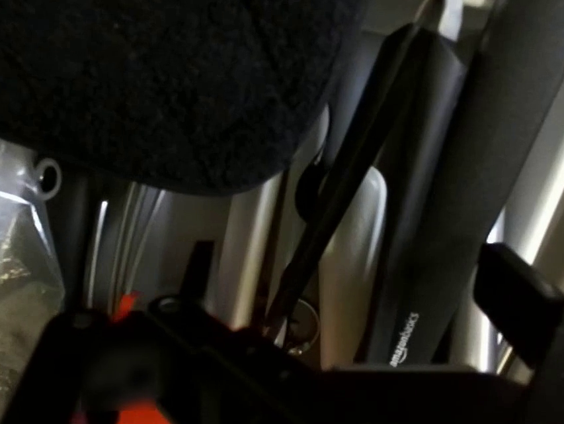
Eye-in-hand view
Q: Camera-to-thick dark handle marked amazonbasics located at (435, 244) range? Reply in plain English.
A: The z-distance from the camera to the thick dark handle marked amazonbasics located at (435, 244) is 176 millimetres.
Q: Depth to point (350, 256), please. Reply in plain English.
A: The range from the camera to point (350, 256) is 193 millimetres.
Q: Work out how far the thick dark handle marked amazonbasics located at (435, 244) is from point (350, 256). Reply in plain English.
A: In the real scene, the thick dark handle marked amazonbasics located at (435, 244) and point (350, 256) are separated by 33 millimetres, point to point.
Q: I want to know how far point (410, 259) is from the camera. Reply in plain English.
A: In this image, the depth of point (410, 259) is roughly 181 millimetres.
Q: How far are point (22, 4) and point (103, 391) from each other? Reply in plain English.
A: Going straight from point (22, 4) to point (103, 391) covers 102 millimetres.
